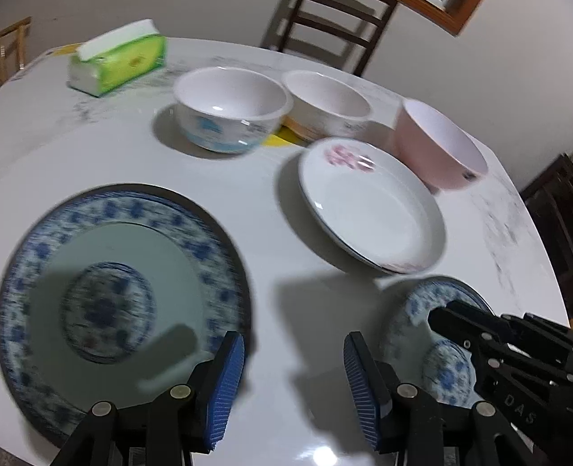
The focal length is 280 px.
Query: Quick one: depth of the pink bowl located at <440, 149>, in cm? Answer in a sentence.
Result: Along the camera's viewing axis, the pink bowl located at <440, 149> is 26.8 cm out.
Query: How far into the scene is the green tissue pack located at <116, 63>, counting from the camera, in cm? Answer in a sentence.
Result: The distance from the camera to the green tissue pack located at <116, 63> is 27.1 cm.
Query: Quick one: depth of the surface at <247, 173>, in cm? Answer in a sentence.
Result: The range from the camera to the surface at <247, 173> is 26.7 cm.
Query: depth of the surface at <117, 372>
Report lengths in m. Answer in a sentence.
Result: The surface at <117, 372> appears at a camera distance of 0.131 m.
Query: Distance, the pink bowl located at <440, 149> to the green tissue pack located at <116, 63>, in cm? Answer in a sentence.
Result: The distance of the pink bowl located at <440, 149> from the green tissue pack located at <116, 63> is about 42.5 cm.
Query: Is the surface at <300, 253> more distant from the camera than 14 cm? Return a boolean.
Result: true
